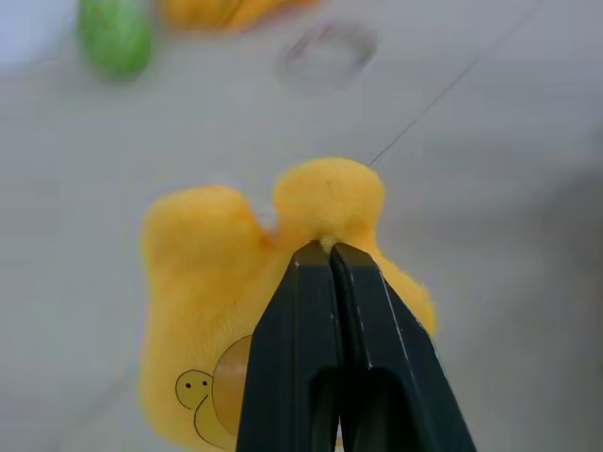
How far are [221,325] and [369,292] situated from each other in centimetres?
5.5

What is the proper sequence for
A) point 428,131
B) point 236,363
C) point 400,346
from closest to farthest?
point 400,346 < point 236,363 < point 428,131

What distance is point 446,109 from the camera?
13.23 inches

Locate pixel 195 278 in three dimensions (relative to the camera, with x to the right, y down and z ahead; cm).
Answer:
(-3.2, 1.5, 11.2)

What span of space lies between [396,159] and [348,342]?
0.270 metres

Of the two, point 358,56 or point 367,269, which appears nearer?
point 367,269

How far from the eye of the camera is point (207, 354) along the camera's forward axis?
10.7 centimetres

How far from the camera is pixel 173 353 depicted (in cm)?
10.9

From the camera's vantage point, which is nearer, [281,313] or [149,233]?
[281,313]

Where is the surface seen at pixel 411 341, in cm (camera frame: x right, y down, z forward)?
(1.9, 1.9, 6.2)

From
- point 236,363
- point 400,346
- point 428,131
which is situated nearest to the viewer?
point 400,346

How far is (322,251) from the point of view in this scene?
0.089m

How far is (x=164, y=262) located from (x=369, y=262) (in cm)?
6.7

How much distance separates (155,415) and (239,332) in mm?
36

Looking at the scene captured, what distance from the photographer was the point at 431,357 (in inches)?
2.38

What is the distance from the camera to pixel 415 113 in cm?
33.9

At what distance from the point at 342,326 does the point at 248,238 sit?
0.176 ft

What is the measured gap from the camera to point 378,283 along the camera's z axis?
0.072 meters

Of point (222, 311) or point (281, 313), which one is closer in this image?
point (281, 313)

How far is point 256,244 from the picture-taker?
11.3 centimetres

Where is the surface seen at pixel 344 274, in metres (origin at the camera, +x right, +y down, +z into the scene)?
(0.009, 0.009, 0.075)

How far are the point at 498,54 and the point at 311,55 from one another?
191 mm

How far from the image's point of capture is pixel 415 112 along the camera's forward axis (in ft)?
1.112
